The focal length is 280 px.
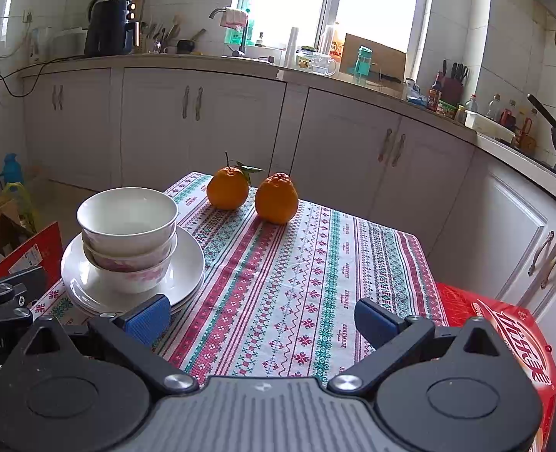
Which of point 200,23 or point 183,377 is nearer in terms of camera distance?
point 183,377

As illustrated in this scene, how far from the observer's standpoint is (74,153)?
126.1 cm

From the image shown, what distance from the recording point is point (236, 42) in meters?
1.343

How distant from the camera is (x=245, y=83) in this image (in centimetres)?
102.9

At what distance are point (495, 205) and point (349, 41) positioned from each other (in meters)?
1.074

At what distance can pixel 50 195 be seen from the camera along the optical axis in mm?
1366

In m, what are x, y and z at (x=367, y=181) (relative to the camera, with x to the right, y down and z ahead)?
(0.380, -0.190, 1.164)

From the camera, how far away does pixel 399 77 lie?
1293mm

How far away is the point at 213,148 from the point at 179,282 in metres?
0.959

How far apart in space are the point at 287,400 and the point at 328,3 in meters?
1.823

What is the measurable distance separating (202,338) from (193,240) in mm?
132

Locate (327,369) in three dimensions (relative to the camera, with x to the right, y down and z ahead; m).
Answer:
(0.058, 0.162, 0.294)

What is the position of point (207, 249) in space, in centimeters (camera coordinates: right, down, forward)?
(-10.9, 3.6, 43.6)

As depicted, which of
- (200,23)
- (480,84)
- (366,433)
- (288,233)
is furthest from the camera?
(200,23)

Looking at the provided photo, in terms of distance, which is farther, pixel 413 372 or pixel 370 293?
pixel 370 293

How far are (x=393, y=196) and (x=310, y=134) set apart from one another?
445 mm

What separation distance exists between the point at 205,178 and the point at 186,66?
678 millimetres

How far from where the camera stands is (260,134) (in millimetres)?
1132

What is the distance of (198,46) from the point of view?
1.370 m

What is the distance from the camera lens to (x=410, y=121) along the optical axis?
1.007 metres

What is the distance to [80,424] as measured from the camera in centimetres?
3.2

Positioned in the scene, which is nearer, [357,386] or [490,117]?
[357,386]

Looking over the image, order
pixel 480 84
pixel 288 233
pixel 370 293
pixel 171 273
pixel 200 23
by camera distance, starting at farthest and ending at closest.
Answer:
pixel 200 23, pixel 480 84, pixel 288 233, pixel 370 293, pixel 171 273
